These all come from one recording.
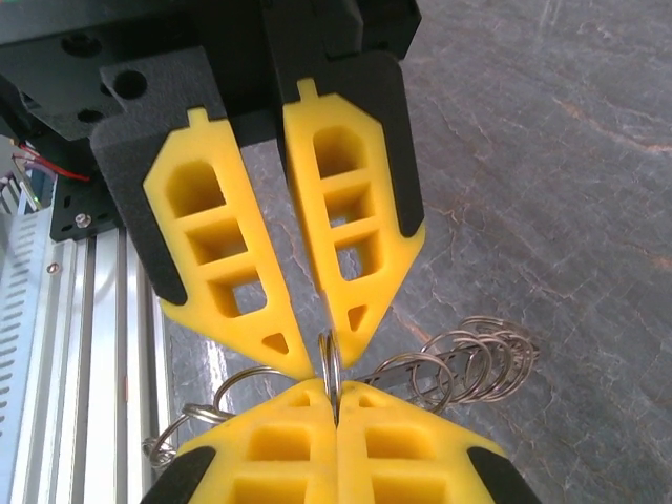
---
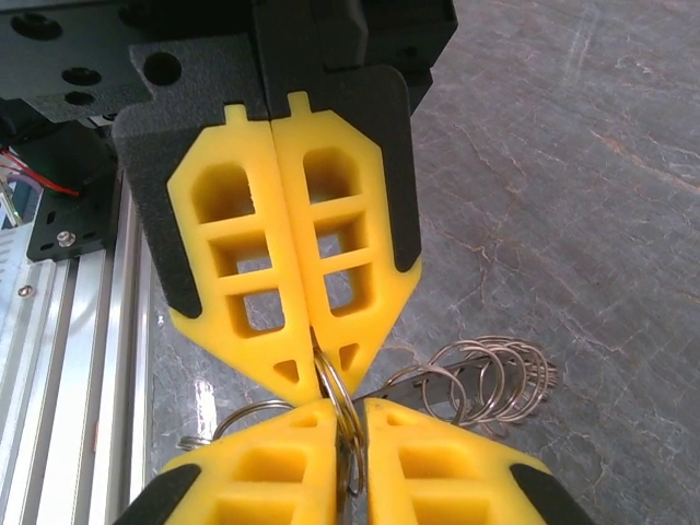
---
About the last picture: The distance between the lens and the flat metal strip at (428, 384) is 0.233 m.
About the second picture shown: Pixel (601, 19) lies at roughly 0.481 m from the camera.
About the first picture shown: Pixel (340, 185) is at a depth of 0.091 m.
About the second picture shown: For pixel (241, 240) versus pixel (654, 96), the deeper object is pixel (654, 96).
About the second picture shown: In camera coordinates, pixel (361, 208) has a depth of 0.087 m.
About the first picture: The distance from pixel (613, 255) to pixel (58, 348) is 0.428 m.
